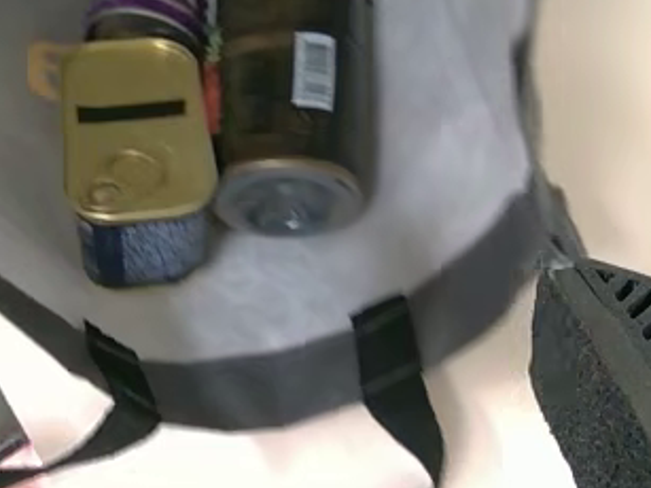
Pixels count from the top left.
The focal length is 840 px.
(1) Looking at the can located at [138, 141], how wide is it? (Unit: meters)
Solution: 0.056 m.
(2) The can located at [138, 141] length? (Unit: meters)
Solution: 0.101 m.
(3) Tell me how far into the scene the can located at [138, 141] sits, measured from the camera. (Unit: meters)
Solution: 0.324 m.
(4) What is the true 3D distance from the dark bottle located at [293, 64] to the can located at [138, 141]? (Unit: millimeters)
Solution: 67 mm.
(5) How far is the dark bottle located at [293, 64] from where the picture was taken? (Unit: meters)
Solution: 0.320 m.
